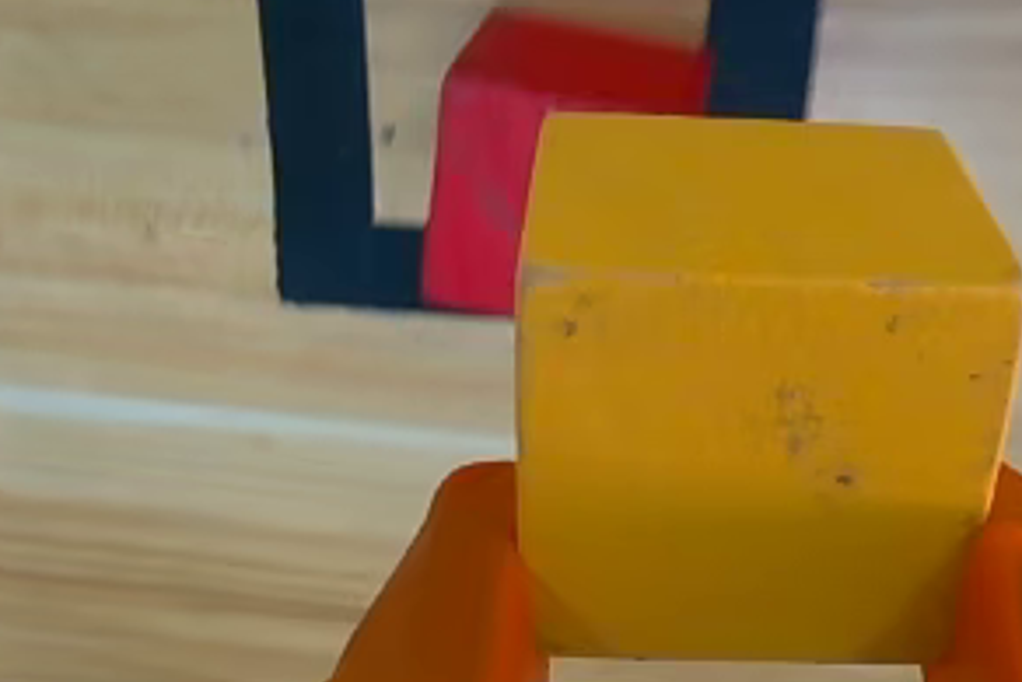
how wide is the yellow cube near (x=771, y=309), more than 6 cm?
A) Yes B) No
B) No
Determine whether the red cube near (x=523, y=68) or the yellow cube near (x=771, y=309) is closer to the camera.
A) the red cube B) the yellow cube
B) the yellow cube
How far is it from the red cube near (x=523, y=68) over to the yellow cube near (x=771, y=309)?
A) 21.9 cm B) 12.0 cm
B) 12.0 cm
